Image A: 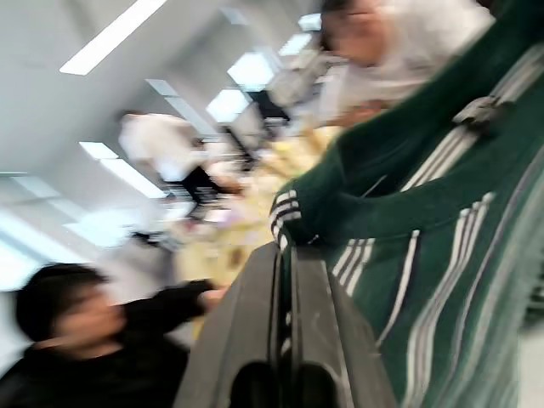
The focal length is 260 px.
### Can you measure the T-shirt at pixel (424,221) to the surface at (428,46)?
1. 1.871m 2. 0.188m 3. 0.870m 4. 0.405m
3

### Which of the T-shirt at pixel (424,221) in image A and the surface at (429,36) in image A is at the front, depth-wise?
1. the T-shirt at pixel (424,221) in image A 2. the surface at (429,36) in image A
1

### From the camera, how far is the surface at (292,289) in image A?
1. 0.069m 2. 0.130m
1

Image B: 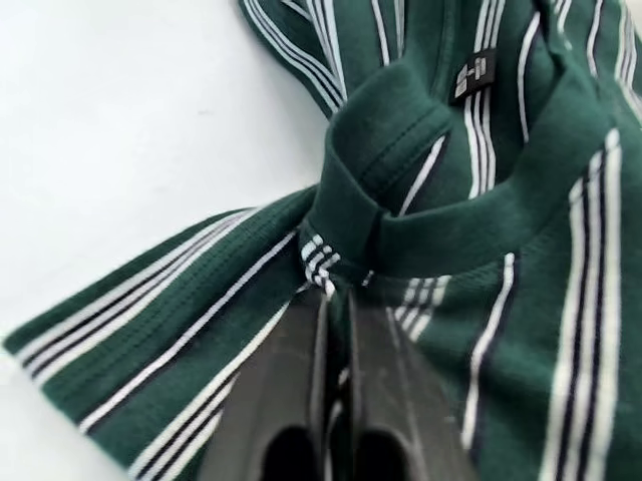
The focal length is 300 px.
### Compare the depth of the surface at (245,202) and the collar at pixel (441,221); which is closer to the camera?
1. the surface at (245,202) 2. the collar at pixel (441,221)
2

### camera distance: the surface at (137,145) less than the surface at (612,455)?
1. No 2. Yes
1

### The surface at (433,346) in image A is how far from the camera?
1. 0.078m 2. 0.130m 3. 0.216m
2

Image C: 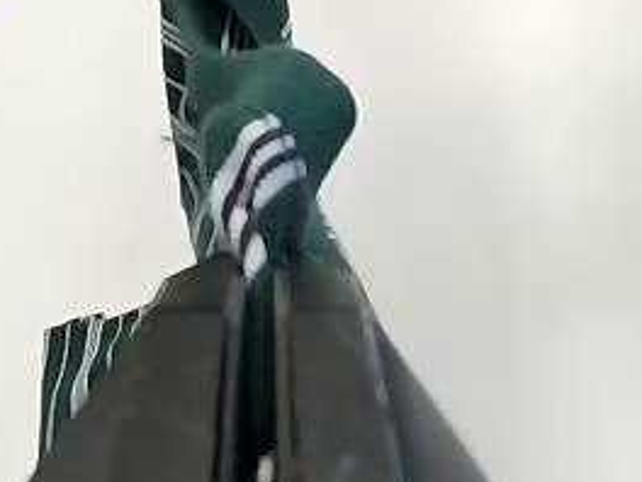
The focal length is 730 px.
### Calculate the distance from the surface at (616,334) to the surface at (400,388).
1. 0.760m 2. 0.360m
2

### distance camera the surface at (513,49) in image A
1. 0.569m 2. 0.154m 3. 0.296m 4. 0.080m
2

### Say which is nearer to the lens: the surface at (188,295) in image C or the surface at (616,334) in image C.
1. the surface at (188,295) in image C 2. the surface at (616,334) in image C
1

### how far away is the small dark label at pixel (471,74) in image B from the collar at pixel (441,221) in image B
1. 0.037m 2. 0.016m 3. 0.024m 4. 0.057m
4

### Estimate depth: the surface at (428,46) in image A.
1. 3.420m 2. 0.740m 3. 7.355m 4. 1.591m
2

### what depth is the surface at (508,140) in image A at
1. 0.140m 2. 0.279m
1

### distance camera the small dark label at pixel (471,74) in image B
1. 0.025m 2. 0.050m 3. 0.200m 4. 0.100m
4

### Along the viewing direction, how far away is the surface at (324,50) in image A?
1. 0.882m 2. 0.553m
1

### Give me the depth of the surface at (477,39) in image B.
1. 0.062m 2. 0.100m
2

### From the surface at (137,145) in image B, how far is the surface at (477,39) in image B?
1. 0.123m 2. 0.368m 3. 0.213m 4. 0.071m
1

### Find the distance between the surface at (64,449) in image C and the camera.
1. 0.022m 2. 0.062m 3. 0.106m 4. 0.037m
2

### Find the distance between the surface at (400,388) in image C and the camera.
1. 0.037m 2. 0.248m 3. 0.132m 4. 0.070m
4

